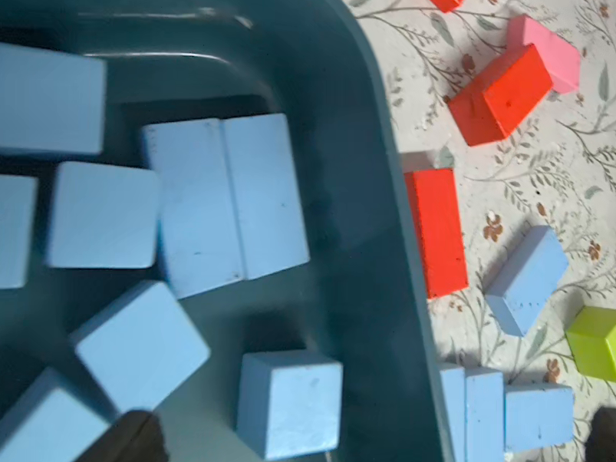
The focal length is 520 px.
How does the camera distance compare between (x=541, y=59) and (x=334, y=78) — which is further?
(x=541, y=59)

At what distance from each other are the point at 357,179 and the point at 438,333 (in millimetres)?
109

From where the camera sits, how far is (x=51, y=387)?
0.171 metres

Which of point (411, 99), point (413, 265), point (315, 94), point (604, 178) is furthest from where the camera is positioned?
point (604, 178)

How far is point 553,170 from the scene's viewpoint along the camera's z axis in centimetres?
30.7

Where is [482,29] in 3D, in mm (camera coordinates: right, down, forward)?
(103, -112, 283)

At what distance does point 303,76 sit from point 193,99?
1.75 inches

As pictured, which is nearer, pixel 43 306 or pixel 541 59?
pixel 43 306

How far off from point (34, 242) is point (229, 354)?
78 millimetres

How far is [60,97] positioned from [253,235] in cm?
7.7

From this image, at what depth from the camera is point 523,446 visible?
28.4cm

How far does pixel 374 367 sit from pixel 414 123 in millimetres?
115

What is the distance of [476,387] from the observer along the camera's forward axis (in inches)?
10.51

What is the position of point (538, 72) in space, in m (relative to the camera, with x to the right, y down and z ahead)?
(0.130, -0.083, 0.266)

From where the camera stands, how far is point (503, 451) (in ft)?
0.906

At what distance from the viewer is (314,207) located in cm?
22.6

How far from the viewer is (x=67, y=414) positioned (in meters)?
0.169

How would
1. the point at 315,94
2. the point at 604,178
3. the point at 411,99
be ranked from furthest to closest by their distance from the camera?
1. the point at 604,178
2. the point at 411,99
3. the point at 315,94

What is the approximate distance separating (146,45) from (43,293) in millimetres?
88

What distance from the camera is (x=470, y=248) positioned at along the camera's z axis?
10.90 inches

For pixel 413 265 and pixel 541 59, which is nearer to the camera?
pixel 413 265

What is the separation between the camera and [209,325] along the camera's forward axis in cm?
21.4

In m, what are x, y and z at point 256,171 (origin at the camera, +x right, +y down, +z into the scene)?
(-0.019, -0.023, 0.204)
